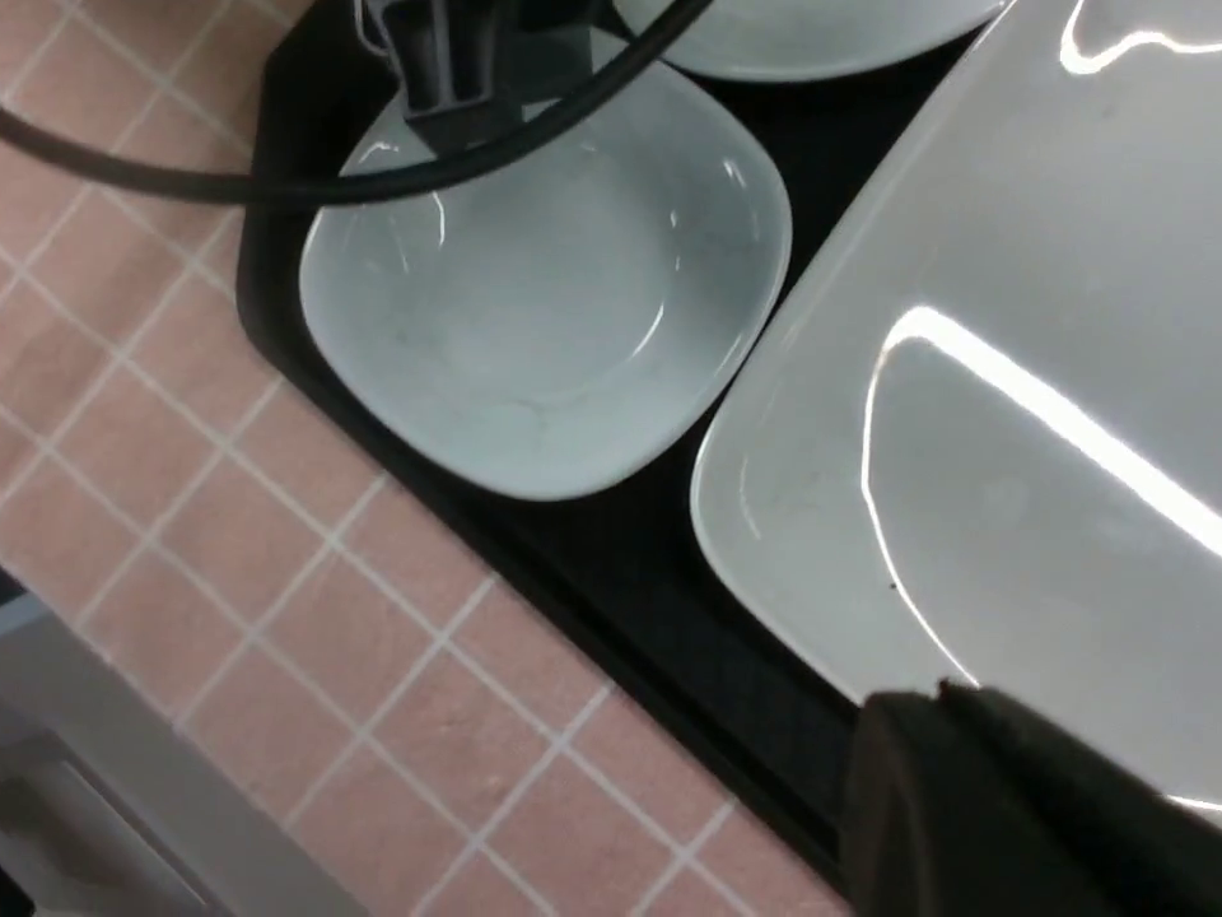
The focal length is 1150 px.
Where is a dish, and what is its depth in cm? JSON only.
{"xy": [537, 303], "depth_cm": 35.3}
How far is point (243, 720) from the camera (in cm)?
37.2
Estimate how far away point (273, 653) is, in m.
0.371
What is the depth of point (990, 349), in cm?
32.6
